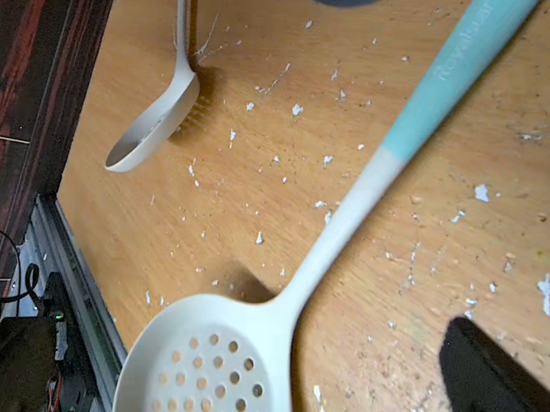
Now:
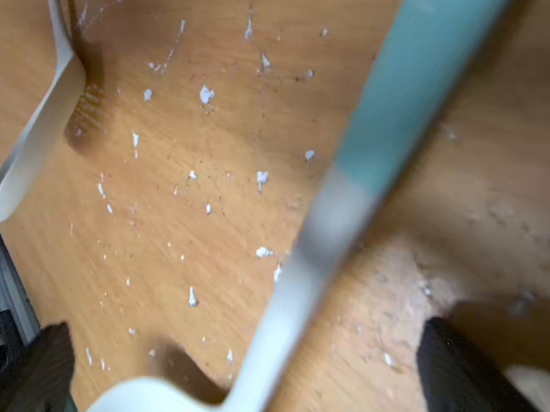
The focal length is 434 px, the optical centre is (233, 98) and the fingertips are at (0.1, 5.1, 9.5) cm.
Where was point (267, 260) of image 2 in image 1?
[322, 208]
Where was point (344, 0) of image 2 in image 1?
[395, 67]
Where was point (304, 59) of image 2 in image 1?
[366, 95]
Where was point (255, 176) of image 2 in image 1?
[322, 159]
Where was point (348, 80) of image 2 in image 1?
[392, 108]
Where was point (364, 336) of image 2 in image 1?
[382, 245]
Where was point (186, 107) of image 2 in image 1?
[280, 116]
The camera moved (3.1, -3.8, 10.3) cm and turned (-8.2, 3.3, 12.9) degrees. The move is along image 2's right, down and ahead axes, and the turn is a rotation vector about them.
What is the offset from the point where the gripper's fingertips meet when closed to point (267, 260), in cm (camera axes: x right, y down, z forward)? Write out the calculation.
Same point in image 1: (322, 208)
Lens distortion: small
With the camera's turn undone = (322, 208) rotated by (8.2, -3.3, -12.9) degrees = (309, 125)
Parallax in y = 125 - 260 = -135 px
Pixels from centre = 125 - 98 = 27 px
Depth = (focal length · move down - pixels from centre · move ahead) / parallax = (434 · (-3.8) - 27 · 10.3) / (-135) = (-1649.2 - 278.1) / (-135) = -1927.3 / (-135) = 14.3 cm
Right of the camera ≈ 1.1 cm
Down from the camera ≈ 5.0 cm
From the fingertips = (right, down, depth) - fingertips = (1.1, 5.0, 14.3) - (0.1, 5.1, 9.5) = (1.0, -0.1, 4.8) cm
Between the fingers? no
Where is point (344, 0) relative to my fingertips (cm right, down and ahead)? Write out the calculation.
Same point in image 1: (395, 67)
Lens distortion: small, but non-square pixels can throw off triangulation
Estimated depth ≈ 11.4 cm
Right of the camera ≈ 2.9 cm
Down from the camera ≈ -2.4 cm
From the fingertips = (right, down, depth) - fingertips = (2.9, -2.4, 11.4) - (0.1, 5.1, 9.5) = (2.8, -7.5, 1.9) cm
Between the fingers? no
